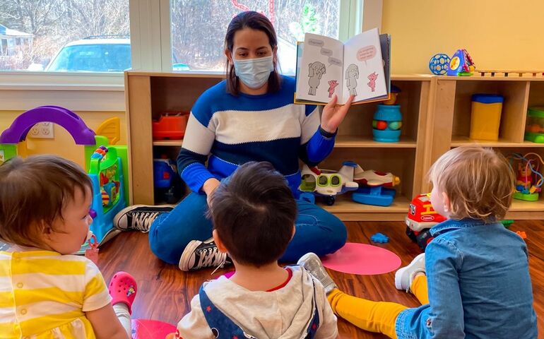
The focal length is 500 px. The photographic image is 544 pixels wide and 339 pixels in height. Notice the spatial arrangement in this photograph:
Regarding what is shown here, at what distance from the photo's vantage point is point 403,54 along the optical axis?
2.45 metres

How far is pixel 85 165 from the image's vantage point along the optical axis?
226 centimetres

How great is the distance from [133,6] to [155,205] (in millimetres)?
966

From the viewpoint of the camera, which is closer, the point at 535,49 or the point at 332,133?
the point at 332,133

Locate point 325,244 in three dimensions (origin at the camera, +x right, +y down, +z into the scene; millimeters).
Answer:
(185, 261, 1735)

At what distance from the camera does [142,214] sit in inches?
82.9

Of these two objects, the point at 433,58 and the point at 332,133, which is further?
the point at 433,58

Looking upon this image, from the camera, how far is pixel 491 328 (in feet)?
3.19

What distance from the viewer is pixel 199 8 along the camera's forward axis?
2.47 m

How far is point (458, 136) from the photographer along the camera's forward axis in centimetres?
251

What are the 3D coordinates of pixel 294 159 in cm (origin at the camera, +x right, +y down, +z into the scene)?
(9, -4, 186)

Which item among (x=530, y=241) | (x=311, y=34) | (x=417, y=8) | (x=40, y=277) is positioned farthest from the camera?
(x=417, y=8)

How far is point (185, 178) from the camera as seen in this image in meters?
1.79

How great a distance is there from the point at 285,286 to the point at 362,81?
1.00m

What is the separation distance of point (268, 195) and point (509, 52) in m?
2.14

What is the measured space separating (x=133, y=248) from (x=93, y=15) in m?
1.23

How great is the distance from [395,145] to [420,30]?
62 centimetres

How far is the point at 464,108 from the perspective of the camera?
255 cm

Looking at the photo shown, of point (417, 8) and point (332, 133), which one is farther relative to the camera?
point (417, 8)

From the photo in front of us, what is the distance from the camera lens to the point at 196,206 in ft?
5.78

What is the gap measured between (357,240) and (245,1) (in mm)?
1298

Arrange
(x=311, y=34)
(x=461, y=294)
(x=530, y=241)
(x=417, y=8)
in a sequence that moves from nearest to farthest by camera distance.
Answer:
(x=461, y=294)
(x=311, y=34)
(x=530, y=241)
(x=417, y=8)

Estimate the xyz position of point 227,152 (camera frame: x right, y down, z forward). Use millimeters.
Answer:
(-161, -60, 1819)
